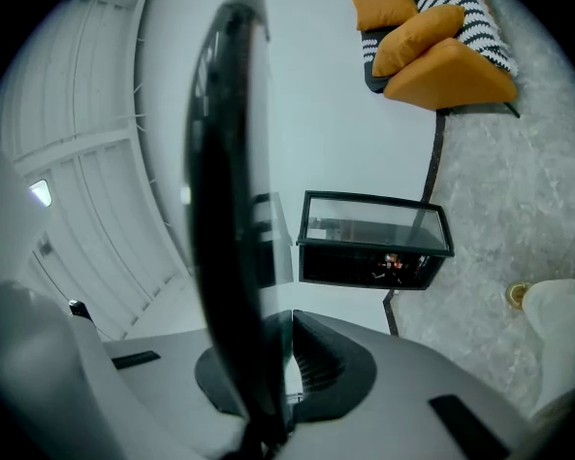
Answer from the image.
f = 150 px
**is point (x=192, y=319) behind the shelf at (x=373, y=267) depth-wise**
yes

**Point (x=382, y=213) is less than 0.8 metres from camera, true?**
no

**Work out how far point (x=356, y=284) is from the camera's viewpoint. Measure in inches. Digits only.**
37.2

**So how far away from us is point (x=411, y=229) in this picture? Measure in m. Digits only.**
0.988

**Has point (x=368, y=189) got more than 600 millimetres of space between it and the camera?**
yes

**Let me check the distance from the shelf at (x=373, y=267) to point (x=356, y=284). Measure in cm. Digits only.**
24.5

